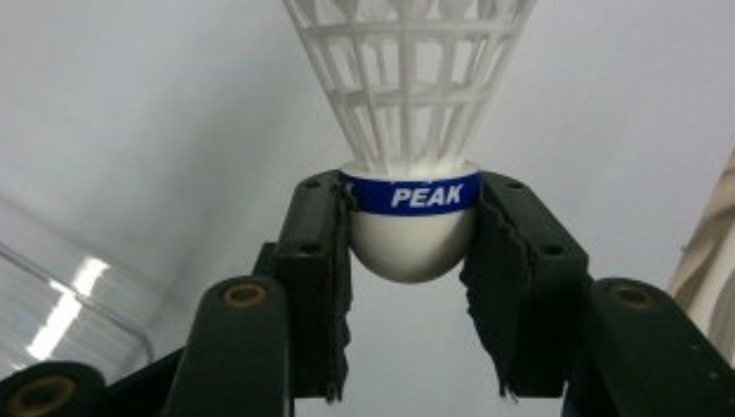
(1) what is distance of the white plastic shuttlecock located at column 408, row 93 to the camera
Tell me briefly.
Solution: 8.1cm from the camera.
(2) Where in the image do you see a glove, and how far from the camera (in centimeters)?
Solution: This image doesn't seem to have a glove in it.
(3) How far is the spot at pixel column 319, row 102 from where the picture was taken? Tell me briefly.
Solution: 25.9cm, roughly.
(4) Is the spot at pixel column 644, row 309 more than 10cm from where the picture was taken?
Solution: No
